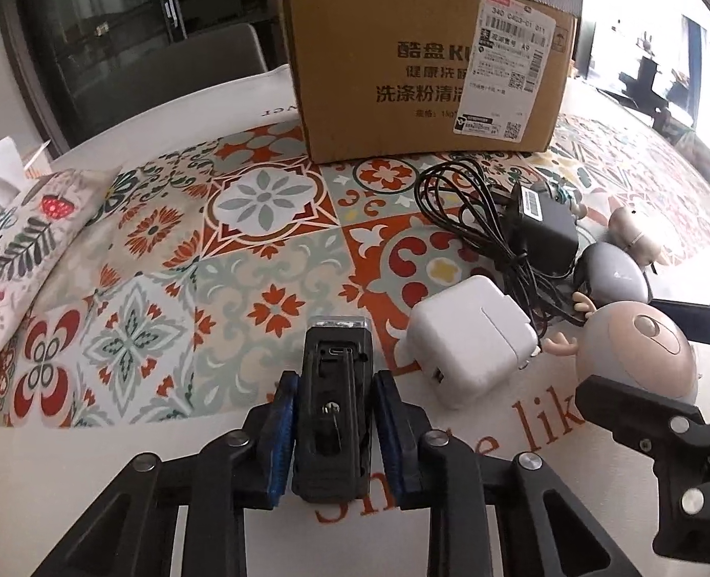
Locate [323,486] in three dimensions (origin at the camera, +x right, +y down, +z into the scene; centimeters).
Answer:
(-1.0, 6.5, 8.9)

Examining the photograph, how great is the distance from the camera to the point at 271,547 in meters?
0.09

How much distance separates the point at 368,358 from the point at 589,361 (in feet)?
0.29

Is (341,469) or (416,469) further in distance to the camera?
(341,469)

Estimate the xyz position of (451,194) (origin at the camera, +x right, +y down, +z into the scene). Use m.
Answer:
(0.070, -0.068, 0.212)

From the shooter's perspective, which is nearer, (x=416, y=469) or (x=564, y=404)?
(x=416, y=469)

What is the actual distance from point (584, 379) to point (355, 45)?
21.4 centimetres

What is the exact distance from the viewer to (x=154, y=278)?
0.576ft

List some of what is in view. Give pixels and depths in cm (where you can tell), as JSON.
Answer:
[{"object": "floral tissue pouch", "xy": [17, 255]}, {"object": "patterned tablecloth", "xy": [237, 240], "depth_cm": 19.2}]

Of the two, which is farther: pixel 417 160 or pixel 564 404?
pixel 417 160

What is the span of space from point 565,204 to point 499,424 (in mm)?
160

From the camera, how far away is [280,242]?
0.19 meters

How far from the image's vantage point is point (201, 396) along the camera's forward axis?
0.427ft

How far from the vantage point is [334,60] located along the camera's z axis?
16.0cm

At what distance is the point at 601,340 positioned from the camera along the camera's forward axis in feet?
0.31

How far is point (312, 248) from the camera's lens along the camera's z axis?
0.18 meters

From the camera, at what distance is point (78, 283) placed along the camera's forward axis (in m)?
0.18

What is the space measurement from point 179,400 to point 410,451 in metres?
0.11
